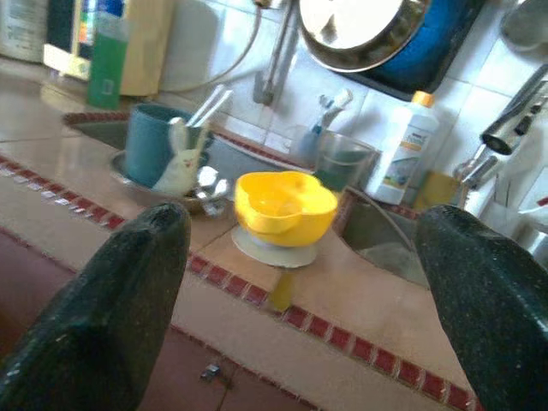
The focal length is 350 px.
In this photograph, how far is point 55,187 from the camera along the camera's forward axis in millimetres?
355

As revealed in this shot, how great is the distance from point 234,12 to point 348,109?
357 mm

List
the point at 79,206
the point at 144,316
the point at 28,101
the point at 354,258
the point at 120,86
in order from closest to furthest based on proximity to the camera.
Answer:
the point at 144,316 < the point at 79,206 < the point at 354,258 < the point at 28,101 < the point at 120,86

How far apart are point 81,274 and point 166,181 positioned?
0.319 metres

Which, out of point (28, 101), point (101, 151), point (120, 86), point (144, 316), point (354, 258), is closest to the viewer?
point (144, 316)

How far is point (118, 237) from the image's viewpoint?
0.072 metres

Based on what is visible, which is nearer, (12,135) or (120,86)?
(12,135)

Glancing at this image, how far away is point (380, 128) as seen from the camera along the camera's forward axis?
771mm

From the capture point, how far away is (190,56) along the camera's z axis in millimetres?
872

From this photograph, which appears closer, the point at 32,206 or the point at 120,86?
the point at 32,206

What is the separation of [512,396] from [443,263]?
3.1 cm

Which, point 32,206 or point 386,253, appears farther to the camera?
point 386,253

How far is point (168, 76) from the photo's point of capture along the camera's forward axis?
90.3cm

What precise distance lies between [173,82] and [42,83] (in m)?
0.296

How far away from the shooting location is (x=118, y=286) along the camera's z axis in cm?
6.0

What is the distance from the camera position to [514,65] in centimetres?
66.7

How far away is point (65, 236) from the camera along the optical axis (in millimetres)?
351

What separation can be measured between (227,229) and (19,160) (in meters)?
0.244

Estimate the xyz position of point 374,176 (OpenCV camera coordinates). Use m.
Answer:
(0.207, -0.049, 0.712)

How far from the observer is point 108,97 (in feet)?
2.235

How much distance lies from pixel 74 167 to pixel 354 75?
57.6cm

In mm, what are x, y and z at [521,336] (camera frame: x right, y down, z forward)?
(44, 24, 60)

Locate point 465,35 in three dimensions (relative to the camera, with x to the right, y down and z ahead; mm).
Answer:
(368, -318, 660)
